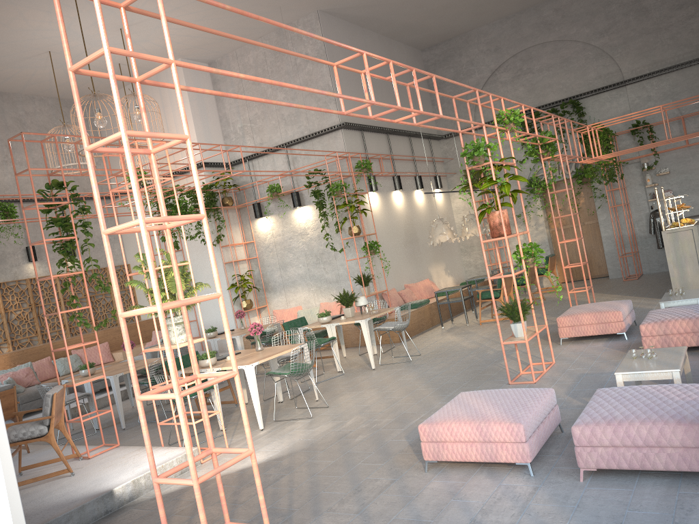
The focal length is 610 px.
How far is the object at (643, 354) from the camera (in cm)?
558.0
